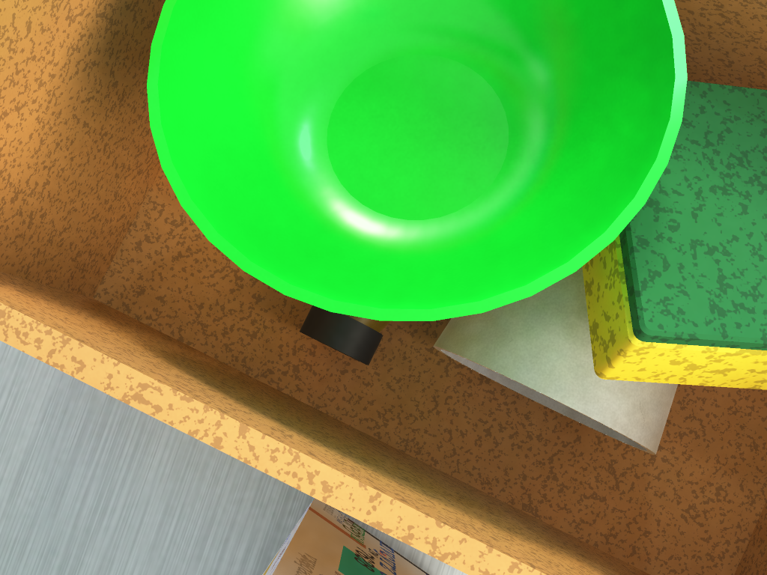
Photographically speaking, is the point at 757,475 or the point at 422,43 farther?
the point at 757,475

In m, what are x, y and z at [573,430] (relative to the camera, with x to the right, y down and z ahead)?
(0.078, 0.059, 0.361)

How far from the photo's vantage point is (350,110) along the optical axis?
0.277 meters

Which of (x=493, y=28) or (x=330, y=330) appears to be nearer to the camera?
(x=493, y=28)

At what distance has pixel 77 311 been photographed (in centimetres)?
26.9

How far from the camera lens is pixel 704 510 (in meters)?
0.358

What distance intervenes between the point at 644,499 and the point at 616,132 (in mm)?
176

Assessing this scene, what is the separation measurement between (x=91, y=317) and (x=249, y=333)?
3.85 inches

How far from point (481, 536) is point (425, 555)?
162mm

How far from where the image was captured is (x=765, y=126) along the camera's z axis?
0.261 m

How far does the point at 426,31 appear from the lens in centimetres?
28.2

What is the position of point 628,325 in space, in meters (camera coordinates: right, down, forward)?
(0.064, 0.010, 0.231)

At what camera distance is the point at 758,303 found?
232 mm

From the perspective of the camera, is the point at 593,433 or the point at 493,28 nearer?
the point at 493,28

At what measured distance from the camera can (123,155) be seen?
327 millimetres

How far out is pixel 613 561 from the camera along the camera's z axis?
32.5cm

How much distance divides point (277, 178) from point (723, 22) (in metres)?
0.166

